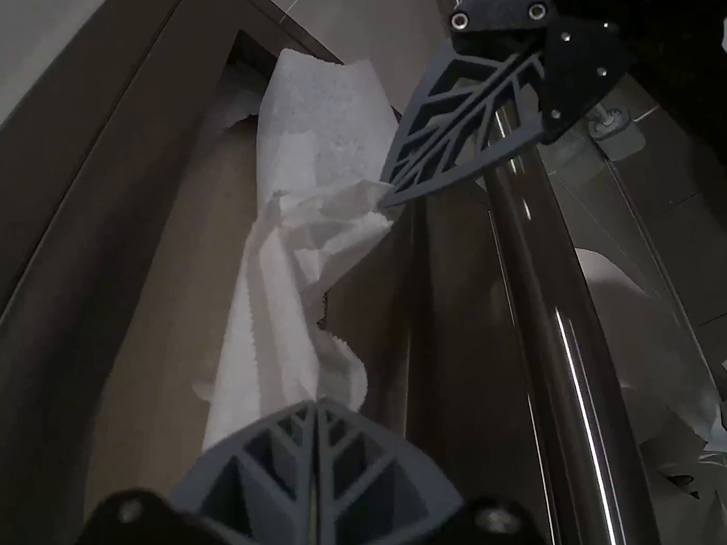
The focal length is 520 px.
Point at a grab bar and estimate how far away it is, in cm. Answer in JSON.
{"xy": [604, 537], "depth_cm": 18.0}
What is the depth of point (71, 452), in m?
0.123
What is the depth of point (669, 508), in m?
0.403
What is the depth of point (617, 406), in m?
0.215
